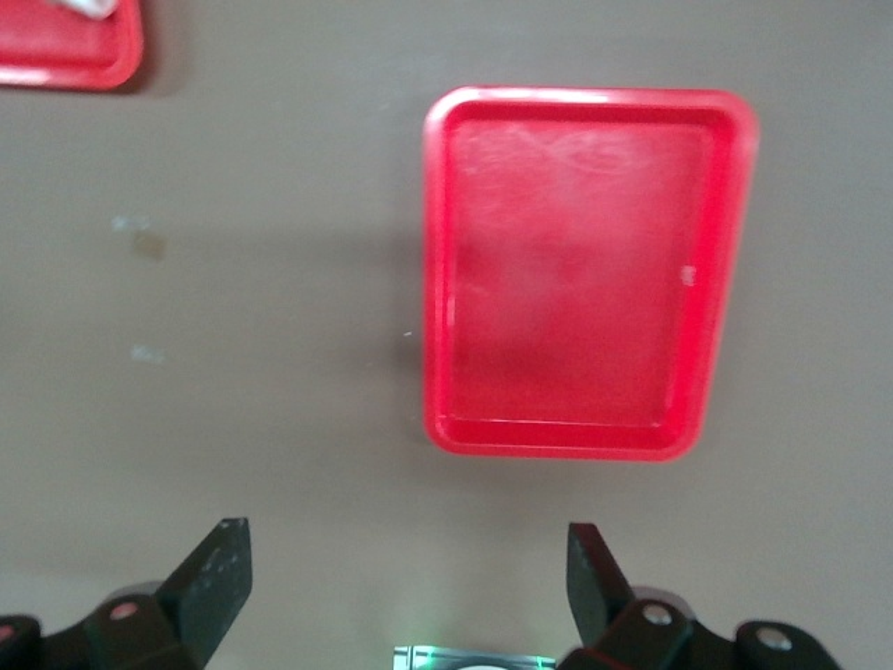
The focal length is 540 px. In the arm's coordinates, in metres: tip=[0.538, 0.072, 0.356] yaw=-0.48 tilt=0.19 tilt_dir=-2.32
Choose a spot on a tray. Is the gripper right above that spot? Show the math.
Tray: at (583, 210)
Going straight down, the gripper lands at: (453, 287)
Offset right in the image ≈ 0.116 m
Offset up in the image ≈ 0.071 m
Image right, in the arm's axes = (cos(yaw), sin(yaw)) = (cos(-0.48), sin(-0.48)) = (0.887, -0.462)
Image up, in the arm's axes = (-sin(yaw), cos(yaw)) = (0.462, 0.887)
Move = offset right · image right + offset up · image up = 0.116 · (0.887, -0.462) + 0.071 · (0.462, 0.887) = (0.136, 0.009) m
Goal = tip + move = (0.538, 0.072) + (0.136, 0.009) = (0.674, 0.081) m
Distance to move = √(0.136² + 0.009²) = 0.136 m
Lined up (within 0.02 m)? 0.136 ≥ 0.02, so no
